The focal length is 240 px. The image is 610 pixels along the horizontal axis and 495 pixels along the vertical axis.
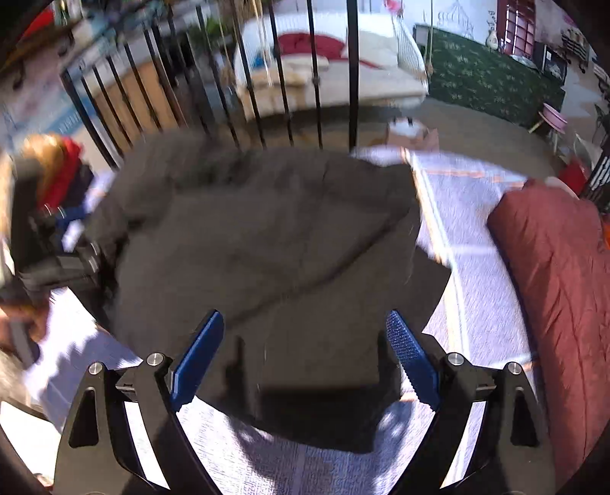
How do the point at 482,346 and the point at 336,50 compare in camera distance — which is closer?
the point at 482,346

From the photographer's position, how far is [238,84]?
1.04 metres

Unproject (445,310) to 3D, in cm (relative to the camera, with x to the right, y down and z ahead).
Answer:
(15.0, 6.7, 21.3)

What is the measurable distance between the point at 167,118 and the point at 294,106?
65.8 cm

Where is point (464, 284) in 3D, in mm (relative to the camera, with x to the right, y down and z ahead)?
(184, 41, 223)

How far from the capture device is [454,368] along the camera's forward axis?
6.5cm

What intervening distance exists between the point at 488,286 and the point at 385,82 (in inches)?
47.58

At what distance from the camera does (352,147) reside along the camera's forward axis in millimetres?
832

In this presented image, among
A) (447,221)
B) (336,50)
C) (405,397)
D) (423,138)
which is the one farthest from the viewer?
(336,50)

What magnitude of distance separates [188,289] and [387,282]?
18.3cm

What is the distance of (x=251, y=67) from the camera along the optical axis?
1167 millimetres

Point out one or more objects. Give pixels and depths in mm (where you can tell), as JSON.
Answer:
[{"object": "maroon cushion", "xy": [556, 274]}, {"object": "pale checked bed sheet", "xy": [469, 274], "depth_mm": 228}]

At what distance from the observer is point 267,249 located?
20.9cm

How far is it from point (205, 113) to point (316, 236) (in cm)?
128.3

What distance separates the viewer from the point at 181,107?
0.74 meters

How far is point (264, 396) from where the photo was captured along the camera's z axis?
158 millimetres

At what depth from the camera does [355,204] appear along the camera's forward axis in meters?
0.23

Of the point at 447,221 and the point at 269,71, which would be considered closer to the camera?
the point at 447,221
